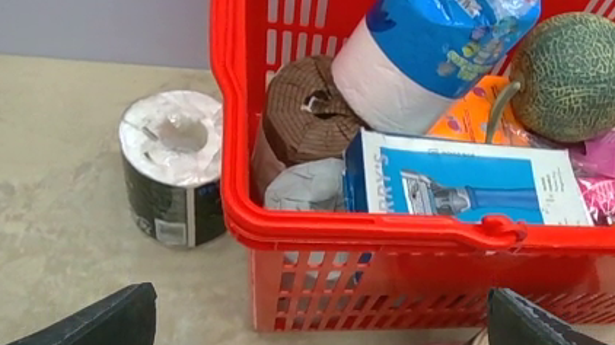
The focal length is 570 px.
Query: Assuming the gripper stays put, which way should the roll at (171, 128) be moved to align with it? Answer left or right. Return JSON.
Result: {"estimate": "right"}
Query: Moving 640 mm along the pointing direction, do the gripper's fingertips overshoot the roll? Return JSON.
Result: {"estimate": true}
